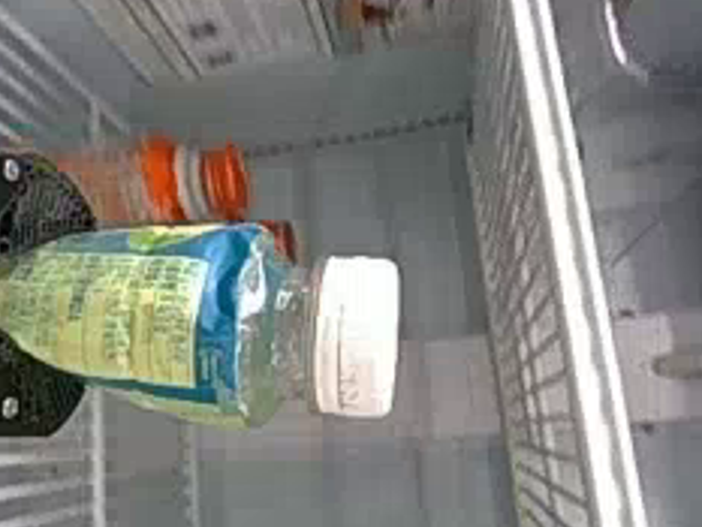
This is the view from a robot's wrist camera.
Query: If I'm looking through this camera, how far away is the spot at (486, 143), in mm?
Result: Around 480 mm.
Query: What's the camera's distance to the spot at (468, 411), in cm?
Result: Around 54.9 cm.
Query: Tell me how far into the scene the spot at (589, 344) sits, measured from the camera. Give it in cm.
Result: Around 22.3 cm.
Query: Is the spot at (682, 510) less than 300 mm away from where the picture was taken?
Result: Nope.
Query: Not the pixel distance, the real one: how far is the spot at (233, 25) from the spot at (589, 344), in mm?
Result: Around 321 mm.
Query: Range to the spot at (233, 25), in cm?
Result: Around 43.3 cm.
